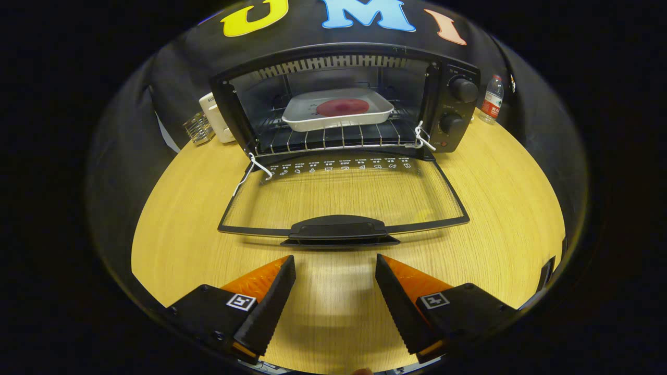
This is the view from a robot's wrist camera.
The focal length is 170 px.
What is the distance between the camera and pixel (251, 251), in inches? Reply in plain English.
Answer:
Maybe 7.0 inches.
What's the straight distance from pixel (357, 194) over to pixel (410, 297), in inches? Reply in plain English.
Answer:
I get 6.1 inches.
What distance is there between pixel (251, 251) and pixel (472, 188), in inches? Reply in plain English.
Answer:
About 12.7 inches.
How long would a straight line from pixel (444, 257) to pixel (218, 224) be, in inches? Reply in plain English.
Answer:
About 12.1 inches, straight-line.
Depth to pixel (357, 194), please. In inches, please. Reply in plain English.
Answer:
The depth is 8.4 inches.
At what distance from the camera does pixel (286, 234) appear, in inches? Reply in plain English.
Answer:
5.5 inches.
